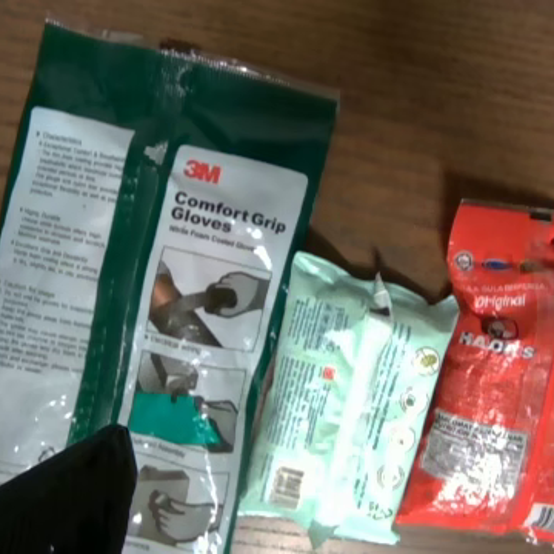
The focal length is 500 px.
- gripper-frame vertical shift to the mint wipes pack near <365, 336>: 2.0 inches down
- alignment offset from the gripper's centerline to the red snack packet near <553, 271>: 3.9 inches right; 1.1 inches down
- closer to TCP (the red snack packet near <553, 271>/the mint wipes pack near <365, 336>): the mint wipes pack
